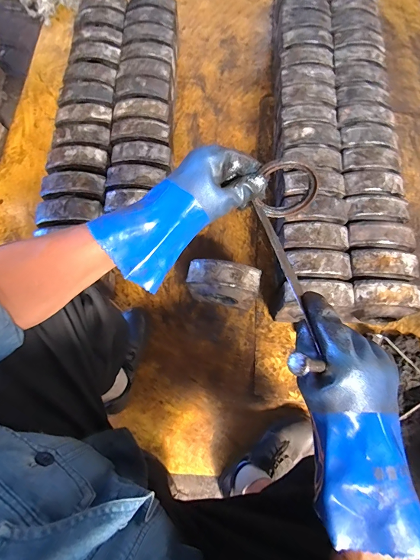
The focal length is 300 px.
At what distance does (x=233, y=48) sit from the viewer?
1244mm

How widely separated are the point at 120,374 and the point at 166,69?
36.97 inches

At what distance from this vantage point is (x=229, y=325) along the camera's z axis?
2.936ft

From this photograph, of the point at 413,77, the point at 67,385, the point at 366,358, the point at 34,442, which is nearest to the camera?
the point at 366,358

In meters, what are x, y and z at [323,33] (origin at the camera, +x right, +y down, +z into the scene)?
(0.373, -0.809, 0.987)

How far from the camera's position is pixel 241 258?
3.172 ft

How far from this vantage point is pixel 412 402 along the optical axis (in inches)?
31.09

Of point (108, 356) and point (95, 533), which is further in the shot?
point (108, 356)

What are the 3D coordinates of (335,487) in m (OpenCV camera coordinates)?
(0.117, 0.193, 0.280)

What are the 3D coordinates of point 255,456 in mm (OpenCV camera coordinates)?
(108, 416, 710)

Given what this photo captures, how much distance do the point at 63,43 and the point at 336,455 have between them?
5.705 feet

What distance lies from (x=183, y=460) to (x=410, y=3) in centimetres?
200.5

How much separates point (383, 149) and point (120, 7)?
1016 mm

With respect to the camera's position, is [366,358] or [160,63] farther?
[160,63]

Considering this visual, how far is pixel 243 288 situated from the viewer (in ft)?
2.406

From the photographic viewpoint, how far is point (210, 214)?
37.7 centimetres

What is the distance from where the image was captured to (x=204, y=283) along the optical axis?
748 millimetres

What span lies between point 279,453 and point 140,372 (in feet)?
1.355

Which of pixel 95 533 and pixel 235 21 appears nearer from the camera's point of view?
pixel 95 533

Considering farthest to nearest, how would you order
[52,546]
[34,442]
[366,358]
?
1. [34,442]
2. [366,358]
3. [52,546]

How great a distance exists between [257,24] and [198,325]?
51.46 inches

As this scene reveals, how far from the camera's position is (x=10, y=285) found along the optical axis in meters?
0.332

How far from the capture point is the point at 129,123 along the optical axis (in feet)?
2.905
